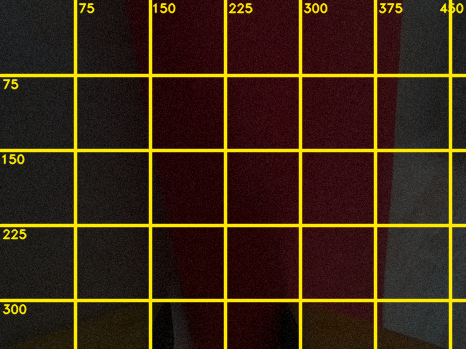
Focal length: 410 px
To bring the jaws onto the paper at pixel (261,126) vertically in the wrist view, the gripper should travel 4.1 cm up.
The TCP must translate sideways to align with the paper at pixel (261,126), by 0.8 cm to the right.
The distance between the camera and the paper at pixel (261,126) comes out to 9.1 cm.
